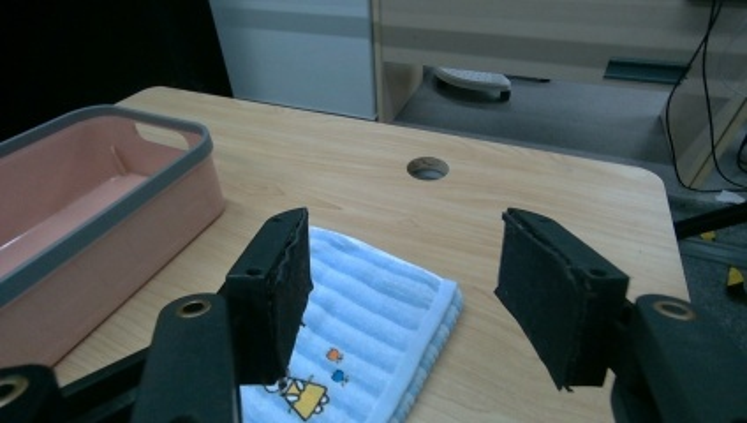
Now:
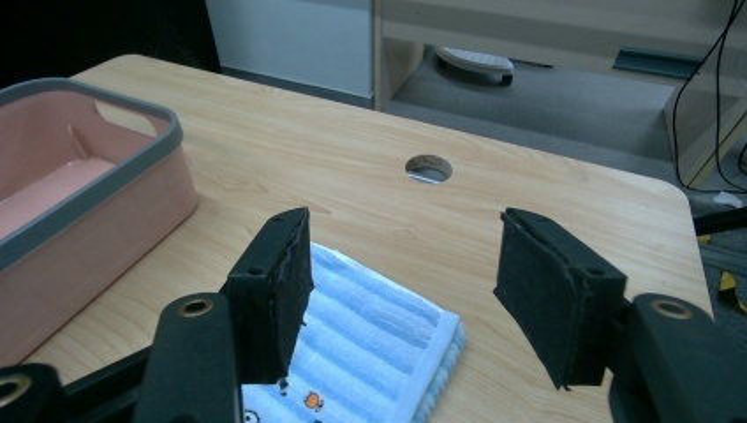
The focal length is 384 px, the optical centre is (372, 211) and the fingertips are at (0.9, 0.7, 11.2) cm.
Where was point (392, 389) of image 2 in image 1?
[400, 343]
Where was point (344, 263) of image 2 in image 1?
[355, 245]
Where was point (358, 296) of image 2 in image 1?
[369, 271]
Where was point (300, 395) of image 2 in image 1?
[322, 351]
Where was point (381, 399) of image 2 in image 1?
[391, 351]
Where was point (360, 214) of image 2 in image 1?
[367, 208]
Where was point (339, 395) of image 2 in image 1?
[355, 350]
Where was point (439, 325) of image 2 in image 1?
[440, 290]
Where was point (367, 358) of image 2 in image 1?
[378, 320]
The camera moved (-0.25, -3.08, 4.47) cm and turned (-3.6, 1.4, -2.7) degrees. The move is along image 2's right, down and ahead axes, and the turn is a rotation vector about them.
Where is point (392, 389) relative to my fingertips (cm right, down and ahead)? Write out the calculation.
Same point in image 1: (400, 343)
Lens distortion: small
With the camera's turn undone = (400, 343) rotated by (3.6, -1.4, 2.7) degrees = (385, 317)
Shift in y = 317 - 389 = -72 px
Pixels from centre = 317 - 211 = 106 px
Depth = (focal length * move down - pixels from centre * move ahead) / shift = (384 * (-3.08) - 106 * 4.47) / (-72) = (-1182.72 - 473.82) / (-72) = -1656.54 / (-72) = 23.0 cm
Right of the camera = (x - centre x) * depth / focal length = (392 - 372) * 23.0 / 384 = 1.2 cm
Down from the camera = (y - centre y) * depth / focal length = (389 - 211) * 23.0 / 384 = 10.7 cm
Offset = (right, down, depth) - fingertips = (1.2, 10.7, 23.0) - (0.9, 0.7, 11.2) = (0.3, 10.0, 11.8) cm
Would the fingertips close on that exact spot? no
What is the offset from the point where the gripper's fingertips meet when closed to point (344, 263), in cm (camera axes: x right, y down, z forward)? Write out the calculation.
Same point in image 1: (355, 245)
Lens distortion: small
With the camera's turn undone = (355, 245) rotated by (3.6, -1.4, 2.7) degrees = (345, 220)
Shift in y = 220 - 263 = -43 px
Pixels from centre = 220 - 211 = 9 px
Depth = (focal length * move down - pixels from centre * move ahead) / shift = (384 * (-3.08) - 9 * 4.47) / (-43) = (-1182.72 - 40.23) / (-43) = -1222.95 / (-43) = 28.4 cm
Right of the camera = (x - centre x) * depth / focal length = (344 - 372) * 28.4 / 384 = -2.1 cm
Down from the camera = (y - centre y) * depth / focal length = (263 - 211) * 28.4 / 384 = 3.8 cm
Offset = (right, down, depth) - fingertips = (-2.1, 3.8, 28.4) - (0.9, 0.7, 11.2) = (-3.0, 3.1, 17.2) cm
Would the fingertips close on that exact spot? no
